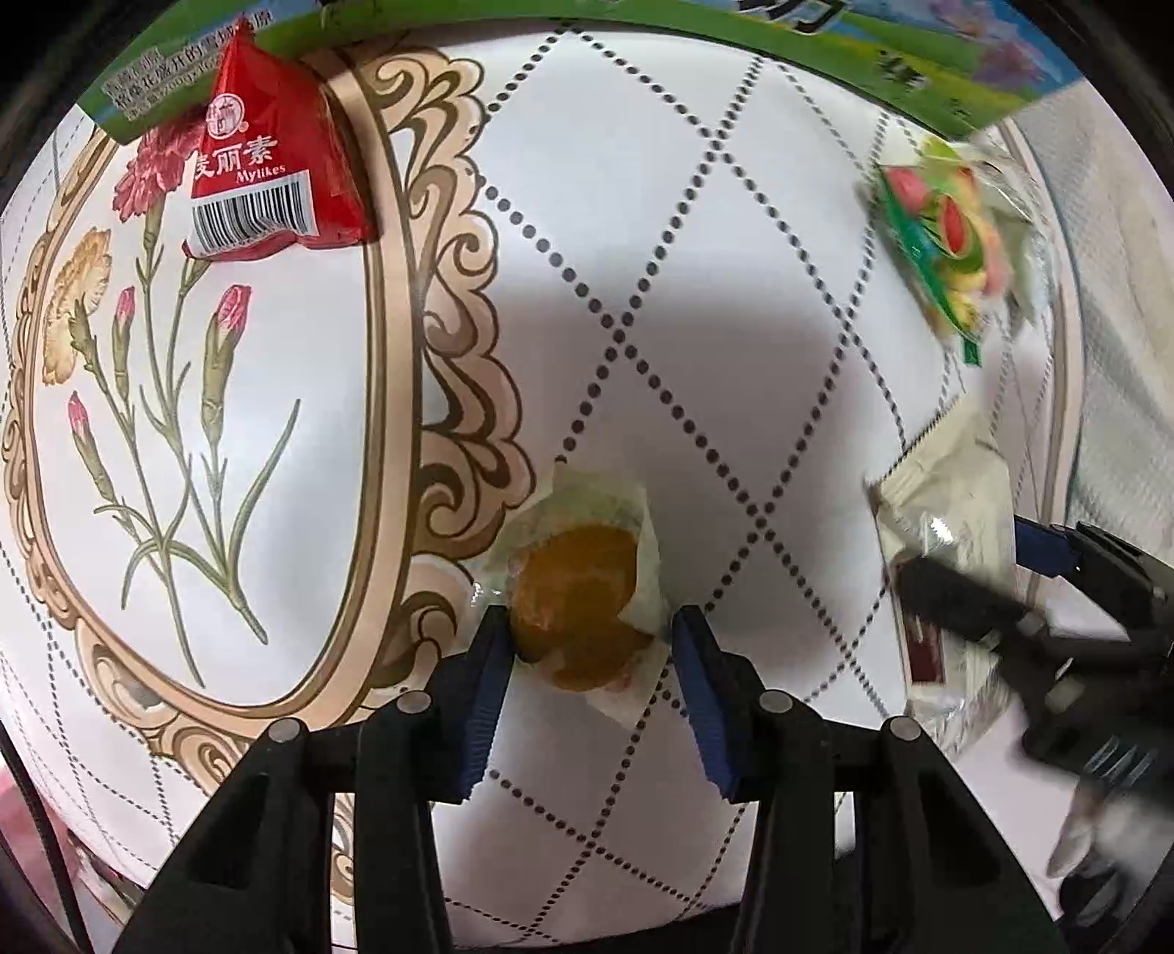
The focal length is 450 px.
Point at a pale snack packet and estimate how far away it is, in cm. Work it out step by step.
Pixel: (572, 505)
Edge pixels: (539, 672), (644, 494)
Apparent size = sqrt((644 - 539)**2 + (672 - 494)**2) = 207 px
Physical size ~ 4.9 cm
Distance = focal length * physical size / apparent size = 450 * 4.9 / 207 = 10.7 cm
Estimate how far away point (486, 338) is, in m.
0.093
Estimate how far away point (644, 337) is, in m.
0.097
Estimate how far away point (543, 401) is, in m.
0.097
